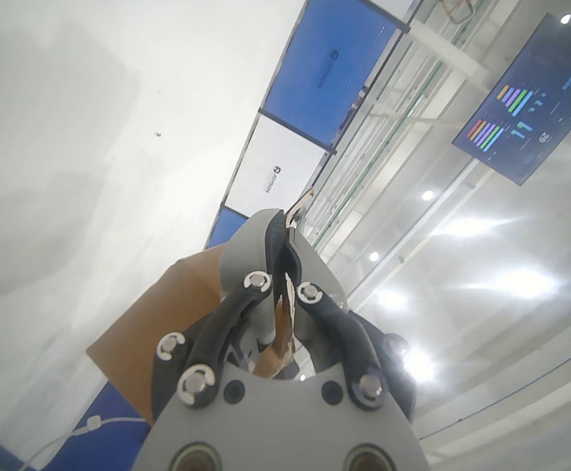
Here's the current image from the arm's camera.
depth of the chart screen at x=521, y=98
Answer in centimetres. 195.9 centimetres
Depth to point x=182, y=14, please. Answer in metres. 0.165 metres
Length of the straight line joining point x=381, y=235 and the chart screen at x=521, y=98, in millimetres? 3433 millimetres
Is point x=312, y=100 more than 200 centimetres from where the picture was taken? yes
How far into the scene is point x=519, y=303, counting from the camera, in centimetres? 359.6 centimetres
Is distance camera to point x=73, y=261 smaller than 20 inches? yes
